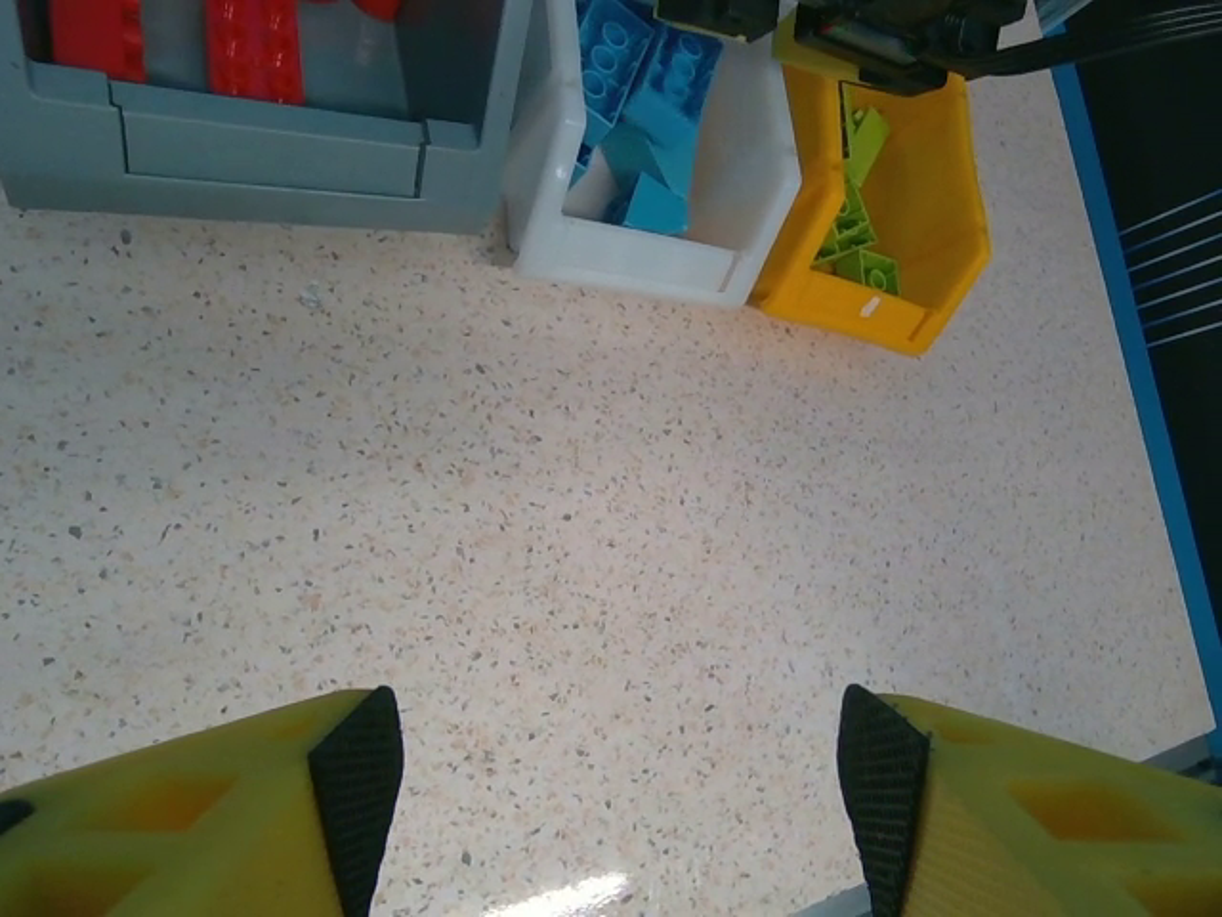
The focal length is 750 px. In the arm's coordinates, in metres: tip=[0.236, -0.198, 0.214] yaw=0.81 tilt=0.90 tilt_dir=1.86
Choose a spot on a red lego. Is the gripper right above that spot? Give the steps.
Red lego: pixel (252, 33)
Where the gripper would land: (316, 689)
Offset right in the image ≈ -0.055 m
Offset up in the image ≈ 0.236 m
Image right, in the arm's axes = (cos(yaw), sin(yaw)) = (cos(0.81), sin(0.81)) = (0.689, 0.724)
Image up, in the arm's axes = (-sin(yaw), cos(yaw)) = (-0.724, 0.689)
Move = offset right * image right + offset up * image up = -0.055 * (0.689, 0.724) + 0.236 * (-0.724, 0.689) = (-0.209, 0.123) m
New position = tip + move = (0.236, -0.198) + (-0.209, 0.123) = (0.027, -0.075) m
Length of the move = sqrt((-0.209)^2 + 0.123^2) = 0.243 m
Lined up (within 0.02 m)? 0.243 >= 0.02, so no
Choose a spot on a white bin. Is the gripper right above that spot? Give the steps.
White bin: pixel (749, 176)
Where the gripper would land: (316, 689)
Offset right in the image ≈ 0.154 m
Offset up in the image ≈ 0.230 m
Image right, in the arm's axes = (cos(yaw), sin(yaw)) = (cos(0.81), sin(0.81)) = (0.689, 0.724)
Image up, in the arm's axes = (-sin(yaw), cos(yaw)) = (-0.724, 0.689)
Move = offset right * image right + offset up * image up = 0.154 * (0.689, 0.724) + 0.230 * (-0.724, 0.689) = (-0.060, 0.270) m
New position = tip + move = (0.236, -0.198) + (-0.060, 0.270) = (0.176, 0.072) m
Length of the move = sqrt((-0.060)^2 + 0.270^2) = 0.277 m
Lined up (within 0.02 m)? 0.277 >= 0.02, so no
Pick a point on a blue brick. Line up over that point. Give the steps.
Blue brick: pixel (669, 96)
Where the gripper would land: (316, 689)
Offset right in the image ≈ 0.118 m
Offset up in the image ≈ 0.269 m
Image right, in the arm's axes = (cos(yaw), sin(yaw)) = (cos(0.81), sin(0.81)) = (0.689, 0.724)
Image up, in the arm's axes = (-sin(yaw), cos(yaw)) = (-0.724, 0.689)
Move = offset right * image right + offset up * image up = 0.118 * (0.689, 0.724) + 0.269 * (-0.724, 0.689) = (-0.113, 0.271) m
New position = tip + move = (0.236, -0.198) + (-0.113, 0.271) = (0.123, 0.073) m
Length of the move = sqrt((-0.113)^2 + 0.271^2) = 0.294 m
Lined up already (within 0.02 m)? 0.294 >= 0.02, so no
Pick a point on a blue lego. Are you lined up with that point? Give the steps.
Blue lego: pixel (652, 209)
Where the gripper would land: (316, 689)
Offset right in the image ≈ 0.116 m
Offset up in the image ≈ 0.213 m
Image right, in the arm's axes = (cos(yaw), sin(yaw)) = (cos(0.81), sin(0.81)) = (0.689, 0.724)
Image up, in the arm's axes = (-sin(yaw), cos(yaw)) = (-0.724, 0.689)
Move = offset right * image right + offset up * image up = 0.116 * (0.689, 0.724) + 0.213 * (-0.724, 0.689) = (-0.074, 0.231) m
New position = tip + move = (0.236, -0.198) + (-0.074, 0.231) = (0.162, 0.033) m
Length of the move = sqrt((-0.074)^2 + 0.231^2) = 0.243 m
Lined up (within 0.02 m)? 0.243 >= 0.02, so no
